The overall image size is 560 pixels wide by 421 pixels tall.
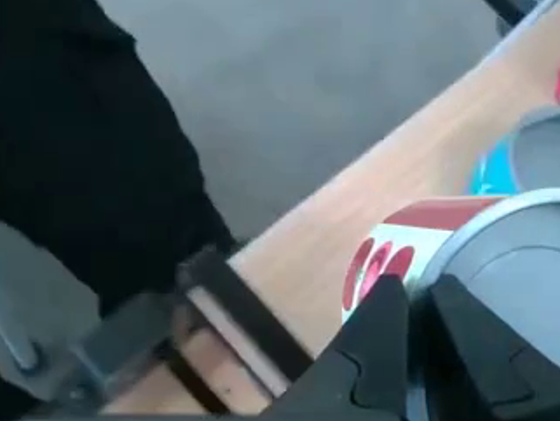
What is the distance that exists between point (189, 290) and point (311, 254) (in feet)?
0.203

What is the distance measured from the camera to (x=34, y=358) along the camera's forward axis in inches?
40.82

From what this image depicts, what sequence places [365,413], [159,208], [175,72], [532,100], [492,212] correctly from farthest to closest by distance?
[175,72], [159,208], [532,100], [492,212], [365,413]

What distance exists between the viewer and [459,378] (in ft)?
0.219

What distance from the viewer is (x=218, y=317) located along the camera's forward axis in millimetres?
172

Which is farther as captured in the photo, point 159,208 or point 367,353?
point 159,208

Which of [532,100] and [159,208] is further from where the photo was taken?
[159,208]

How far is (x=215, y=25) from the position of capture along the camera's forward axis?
135.5 cm

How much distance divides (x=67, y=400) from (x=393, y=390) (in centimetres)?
27.4

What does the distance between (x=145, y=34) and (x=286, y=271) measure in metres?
1.210

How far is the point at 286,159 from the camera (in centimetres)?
123.8

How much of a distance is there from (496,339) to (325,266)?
0.489 feet

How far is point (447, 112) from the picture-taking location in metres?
0.266

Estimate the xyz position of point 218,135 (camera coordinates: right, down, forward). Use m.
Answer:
(-0.127, -0.161, 1.235)

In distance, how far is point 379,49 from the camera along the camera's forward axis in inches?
55.30

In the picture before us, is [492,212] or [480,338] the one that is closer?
[480,338]

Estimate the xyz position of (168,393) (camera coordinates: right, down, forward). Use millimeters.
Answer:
(-58, 97, 307)

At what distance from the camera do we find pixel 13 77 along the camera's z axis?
21.37 inches

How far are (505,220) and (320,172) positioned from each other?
113.2 centimetres

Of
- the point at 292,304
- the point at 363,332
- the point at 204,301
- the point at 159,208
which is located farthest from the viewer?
the point at 159,208

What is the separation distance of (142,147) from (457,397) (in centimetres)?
51.5

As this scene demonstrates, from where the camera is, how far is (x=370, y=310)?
86 mm

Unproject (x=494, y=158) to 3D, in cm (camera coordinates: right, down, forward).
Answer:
(9.1, -2.2, 22.9)
